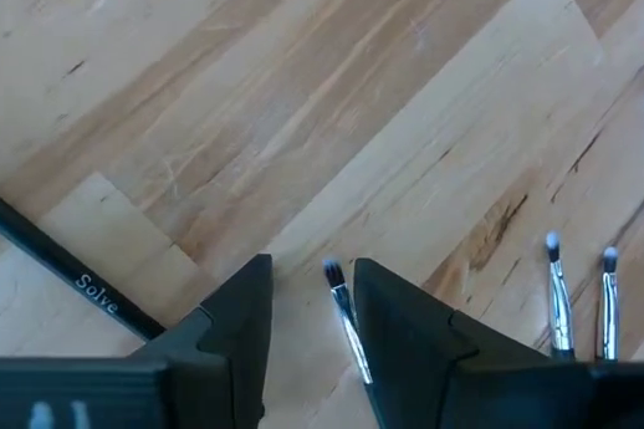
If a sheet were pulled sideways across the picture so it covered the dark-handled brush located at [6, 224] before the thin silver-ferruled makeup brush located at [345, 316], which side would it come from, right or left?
Left.
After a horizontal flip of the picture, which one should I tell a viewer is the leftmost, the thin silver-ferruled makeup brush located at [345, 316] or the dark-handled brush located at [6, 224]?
The thin silver-ferruled makeup brush.
